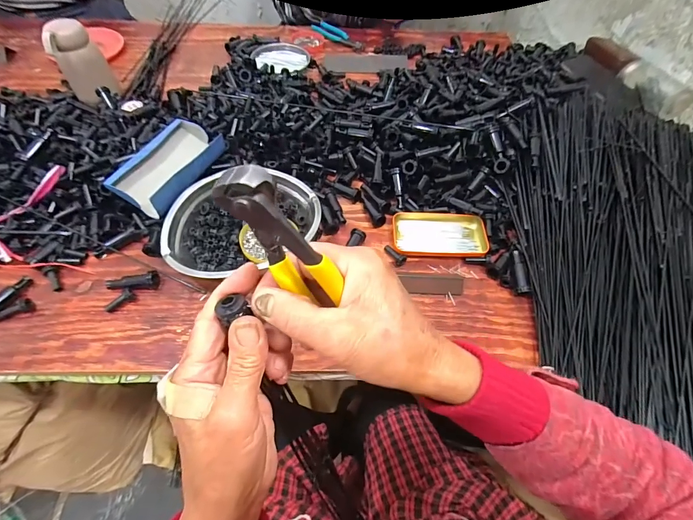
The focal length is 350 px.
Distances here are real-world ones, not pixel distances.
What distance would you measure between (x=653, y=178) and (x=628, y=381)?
0.327m

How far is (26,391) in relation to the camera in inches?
27.40

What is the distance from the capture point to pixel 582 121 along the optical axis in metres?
0.635

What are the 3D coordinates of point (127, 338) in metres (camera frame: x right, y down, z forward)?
(-0.287, 0.103, 0.464)

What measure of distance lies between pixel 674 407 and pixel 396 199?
0.449 m

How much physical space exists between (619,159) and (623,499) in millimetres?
536

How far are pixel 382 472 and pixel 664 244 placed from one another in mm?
543

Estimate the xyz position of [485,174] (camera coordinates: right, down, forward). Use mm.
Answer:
(237, -146, 606)

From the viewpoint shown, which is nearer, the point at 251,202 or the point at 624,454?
the point at 251,202

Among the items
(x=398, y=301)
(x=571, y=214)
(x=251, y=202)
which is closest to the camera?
(x=251, y=202)

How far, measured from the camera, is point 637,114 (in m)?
0.621

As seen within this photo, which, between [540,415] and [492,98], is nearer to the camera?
[540,415]

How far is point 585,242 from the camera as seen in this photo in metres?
0.518

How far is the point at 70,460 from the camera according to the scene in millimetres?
871

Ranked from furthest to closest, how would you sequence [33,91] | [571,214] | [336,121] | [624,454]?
1. [33,91]
2. [336,121]
3. [571,214]
4. [624,454]

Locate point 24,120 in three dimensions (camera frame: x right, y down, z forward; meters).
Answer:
(-0.594, -0.257, 0.654)

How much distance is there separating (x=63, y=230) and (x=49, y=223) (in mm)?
28

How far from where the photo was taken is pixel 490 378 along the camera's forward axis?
0.692ft

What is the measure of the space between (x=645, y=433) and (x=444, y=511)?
1.052ft

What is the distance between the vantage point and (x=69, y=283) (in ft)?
1.665

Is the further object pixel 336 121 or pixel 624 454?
pixel 336 121

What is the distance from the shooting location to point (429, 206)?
0.592 metres

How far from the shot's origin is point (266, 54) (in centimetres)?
86.5
